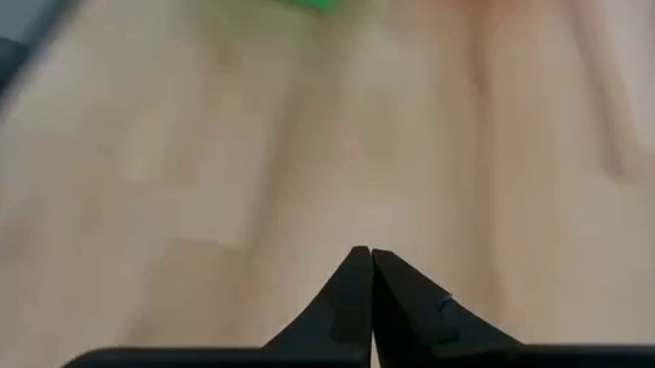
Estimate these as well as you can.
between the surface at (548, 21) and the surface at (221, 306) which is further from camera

the surface at (548, 21)

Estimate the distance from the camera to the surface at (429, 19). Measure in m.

0.311 m

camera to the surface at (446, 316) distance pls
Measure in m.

0.067 m

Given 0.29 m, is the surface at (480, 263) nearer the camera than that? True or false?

true

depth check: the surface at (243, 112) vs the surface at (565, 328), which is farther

the surface at (243, 112)

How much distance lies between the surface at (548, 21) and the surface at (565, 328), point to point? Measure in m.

0.231 m

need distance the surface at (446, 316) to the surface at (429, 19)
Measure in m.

0.291 m

